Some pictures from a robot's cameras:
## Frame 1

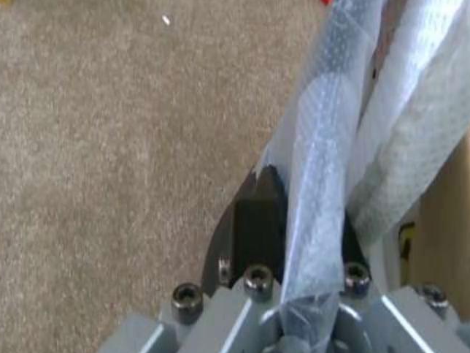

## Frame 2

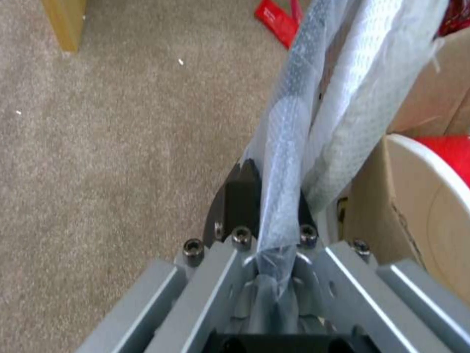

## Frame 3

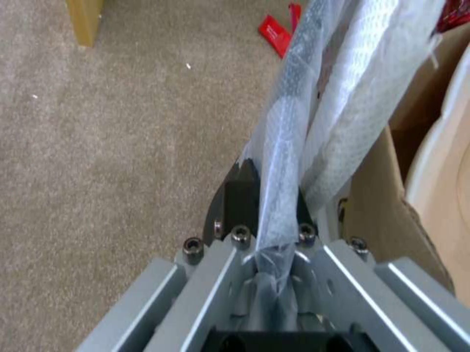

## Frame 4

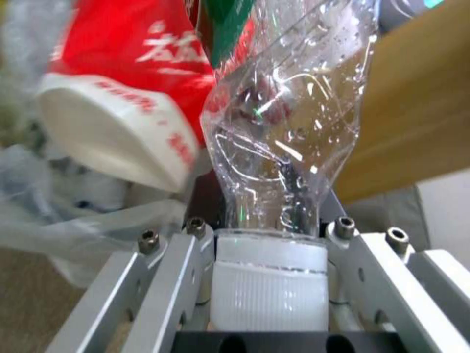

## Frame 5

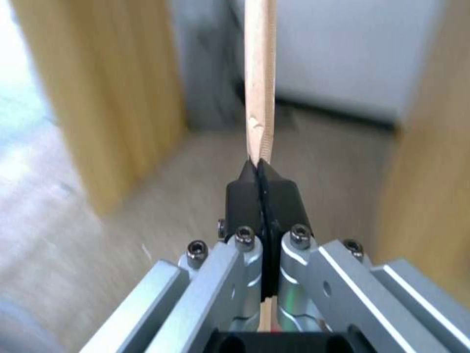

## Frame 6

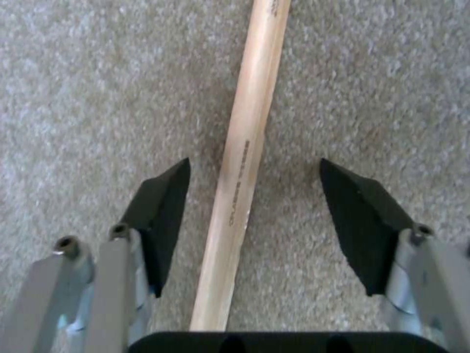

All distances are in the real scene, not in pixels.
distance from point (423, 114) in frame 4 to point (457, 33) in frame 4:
157mm
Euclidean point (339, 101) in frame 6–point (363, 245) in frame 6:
72mm
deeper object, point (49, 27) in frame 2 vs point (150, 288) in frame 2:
point (49, 27) in frame 2
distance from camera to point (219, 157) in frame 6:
162mm
